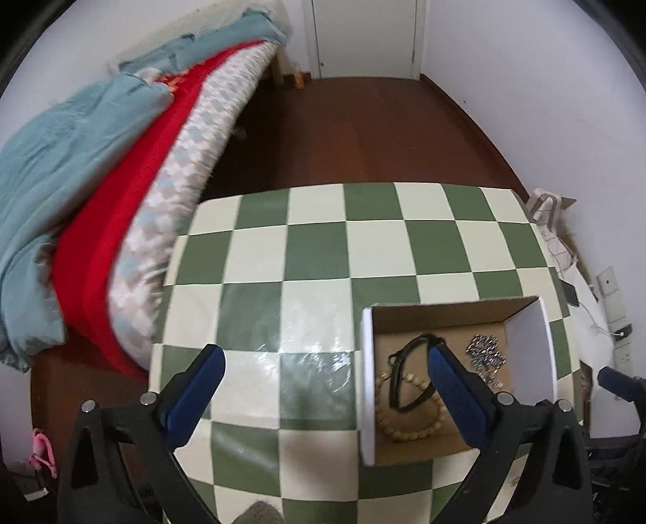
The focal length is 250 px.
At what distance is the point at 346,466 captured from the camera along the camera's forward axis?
0.594ft

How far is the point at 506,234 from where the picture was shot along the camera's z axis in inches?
11.17

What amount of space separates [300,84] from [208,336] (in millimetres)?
1990

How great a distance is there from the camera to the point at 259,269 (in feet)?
0.932

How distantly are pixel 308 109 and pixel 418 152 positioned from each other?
30.03 inches

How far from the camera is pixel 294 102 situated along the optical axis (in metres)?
1.371

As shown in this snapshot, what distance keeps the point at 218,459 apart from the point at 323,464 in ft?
0.359

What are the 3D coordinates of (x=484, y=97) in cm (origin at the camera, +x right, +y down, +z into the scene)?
(88.0, -97.3, 88.4)

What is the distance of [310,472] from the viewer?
7.08 inches

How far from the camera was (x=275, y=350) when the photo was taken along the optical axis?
9.44 inches

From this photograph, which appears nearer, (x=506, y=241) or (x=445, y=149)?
(x=506, y=241)

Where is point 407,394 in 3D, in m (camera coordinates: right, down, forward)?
(0.080, 0.116, 0.209)

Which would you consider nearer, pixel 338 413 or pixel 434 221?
pixel 338 413

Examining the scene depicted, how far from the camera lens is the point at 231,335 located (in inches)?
9.80

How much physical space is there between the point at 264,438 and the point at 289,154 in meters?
1.136

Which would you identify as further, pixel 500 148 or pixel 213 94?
pixel 500 148

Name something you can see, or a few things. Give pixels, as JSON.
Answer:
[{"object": "black band", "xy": [408, 371]}]

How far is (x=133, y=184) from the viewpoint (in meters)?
0.336
